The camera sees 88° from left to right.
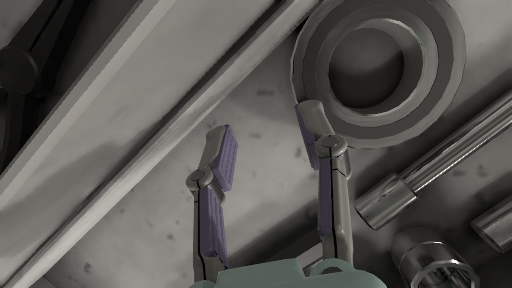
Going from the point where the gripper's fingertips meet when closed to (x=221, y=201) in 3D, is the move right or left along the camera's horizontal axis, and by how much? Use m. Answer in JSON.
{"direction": "left", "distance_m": 0.020}

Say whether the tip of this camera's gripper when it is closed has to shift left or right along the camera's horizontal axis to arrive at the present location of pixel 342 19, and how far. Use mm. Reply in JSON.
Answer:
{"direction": "right", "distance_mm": 40}

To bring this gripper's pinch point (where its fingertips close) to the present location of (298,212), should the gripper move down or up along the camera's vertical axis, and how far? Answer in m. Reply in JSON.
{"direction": "down", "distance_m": 0.051}

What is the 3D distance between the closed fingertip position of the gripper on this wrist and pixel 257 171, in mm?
66

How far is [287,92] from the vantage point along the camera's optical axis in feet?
0.574

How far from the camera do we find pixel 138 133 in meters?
0.107

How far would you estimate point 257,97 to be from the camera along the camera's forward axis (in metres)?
0.178

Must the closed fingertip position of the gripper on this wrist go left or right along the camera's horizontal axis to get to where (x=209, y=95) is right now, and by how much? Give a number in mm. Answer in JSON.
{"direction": "left", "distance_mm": 25}

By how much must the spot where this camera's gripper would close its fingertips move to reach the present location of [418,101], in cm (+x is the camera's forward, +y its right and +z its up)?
(1.4, 8.3, 2.2)

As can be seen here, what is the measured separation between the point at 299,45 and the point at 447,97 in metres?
0.083

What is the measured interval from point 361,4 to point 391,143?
2.99 inches

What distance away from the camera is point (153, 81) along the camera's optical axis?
0.235ft

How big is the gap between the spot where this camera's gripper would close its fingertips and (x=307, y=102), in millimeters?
28

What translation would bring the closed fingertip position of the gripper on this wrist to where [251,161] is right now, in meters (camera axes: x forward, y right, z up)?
(0.061, -0.008, -0.013)

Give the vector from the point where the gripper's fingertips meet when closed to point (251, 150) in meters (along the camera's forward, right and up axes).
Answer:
(0.059, -0.008, -0.005)

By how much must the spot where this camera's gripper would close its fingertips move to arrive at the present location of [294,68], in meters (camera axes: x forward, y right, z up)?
(0.017, 0.016, 0.041)

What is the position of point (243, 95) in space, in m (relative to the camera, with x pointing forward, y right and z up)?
(0.179, -0.008, 0.033)

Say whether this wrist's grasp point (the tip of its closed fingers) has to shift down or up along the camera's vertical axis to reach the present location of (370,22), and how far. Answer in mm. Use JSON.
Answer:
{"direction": "up", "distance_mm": 63}

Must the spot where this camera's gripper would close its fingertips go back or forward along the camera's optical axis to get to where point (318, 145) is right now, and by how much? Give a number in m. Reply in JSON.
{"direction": "back", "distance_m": 0.028}

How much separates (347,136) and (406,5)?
71mm
